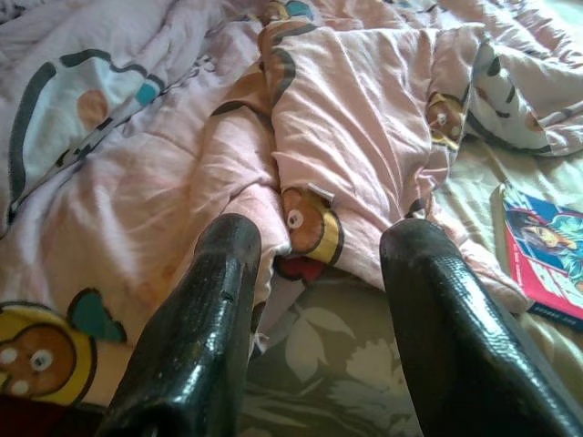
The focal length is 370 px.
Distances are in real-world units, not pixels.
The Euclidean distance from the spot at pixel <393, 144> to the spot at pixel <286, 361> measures 21.1cm.
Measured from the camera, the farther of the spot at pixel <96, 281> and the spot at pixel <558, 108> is the spot at pixel <558, 108>.
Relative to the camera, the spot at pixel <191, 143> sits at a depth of 32.0cm.
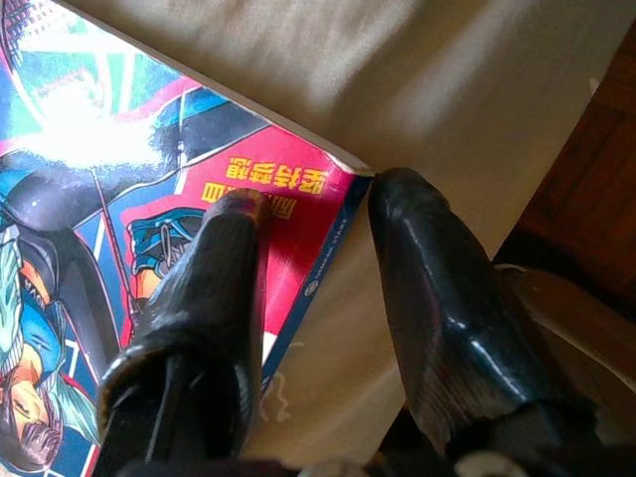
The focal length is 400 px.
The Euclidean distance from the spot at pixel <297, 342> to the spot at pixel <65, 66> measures 11.6cm.
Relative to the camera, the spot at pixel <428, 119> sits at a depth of 10.6cm.
